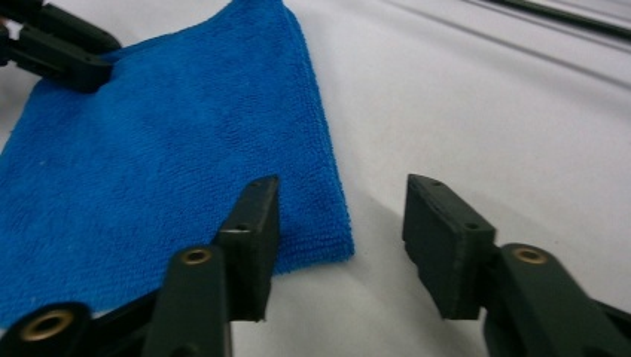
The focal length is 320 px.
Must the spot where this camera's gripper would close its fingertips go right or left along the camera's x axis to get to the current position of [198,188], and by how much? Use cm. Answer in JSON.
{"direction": "left", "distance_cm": 5.4}

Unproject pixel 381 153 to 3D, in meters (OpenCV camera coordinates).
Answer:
(0.028, -0.010, 0.138)

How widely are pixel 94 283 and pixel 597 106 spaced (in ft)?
0.652

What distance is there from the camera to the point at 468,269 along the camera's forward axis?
0.070 m

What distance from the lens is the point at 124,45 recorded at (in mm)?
214

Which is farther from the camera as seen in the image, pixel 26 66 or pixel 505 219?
pixel 26 66

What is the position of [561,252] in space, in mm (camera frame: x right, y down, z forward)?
(82, 25, 107)

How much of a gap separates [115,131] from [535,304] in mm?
182

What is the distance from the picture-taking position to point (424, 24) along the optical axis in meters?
0.169

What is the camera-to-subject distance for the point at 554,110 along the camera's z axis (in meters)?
0.132

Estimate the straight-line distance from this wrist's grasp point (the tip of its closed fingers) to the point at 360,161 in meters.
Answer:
0.031

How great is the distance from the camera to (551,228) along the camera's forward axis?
111 millimetres

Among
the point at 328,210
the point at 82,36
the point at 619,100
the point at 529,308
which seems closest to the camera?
the point at 529,308

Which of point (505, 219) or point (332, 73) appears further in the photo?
point (332, 73)

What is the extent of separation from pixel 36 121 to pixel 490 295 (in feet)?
0.751

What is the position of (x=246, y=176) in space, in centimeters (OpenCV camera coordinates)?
(-2.6, -0.1, 12.2)

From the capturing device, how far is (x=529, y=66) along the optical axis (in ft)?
0.474

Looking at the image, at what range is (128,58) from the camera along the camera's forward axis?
0.630 feet

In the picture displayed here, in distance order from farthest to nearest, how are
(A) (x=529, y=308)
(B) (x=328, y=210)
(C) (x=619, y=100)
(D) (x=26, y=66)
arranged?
1. (D) (x=26, y=66)
2. (C) (x=619, y=100)
3. (B) (x=328, y=210)
4. (A) (x=529, y=308)

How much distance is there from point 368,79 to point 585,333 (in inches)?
5.24

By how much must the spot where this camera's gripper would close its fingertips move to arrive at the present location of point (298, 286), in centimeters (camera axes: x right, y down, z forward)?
(-1.5, 3.2, 0.4)

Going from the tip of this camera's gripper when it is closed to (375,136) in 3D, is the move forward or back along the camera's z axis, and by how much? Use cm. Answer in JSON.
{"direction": "forward", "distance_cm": 3.0}

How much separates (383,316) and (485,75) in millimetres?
115

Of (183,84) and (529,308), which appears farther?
(183,84)

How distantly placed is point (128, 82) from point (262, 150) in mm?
106

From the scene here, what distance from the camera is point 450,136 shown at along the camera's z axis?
13.5 centimetres

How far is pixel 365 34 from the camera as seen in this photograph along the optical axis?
17.4 centimetres
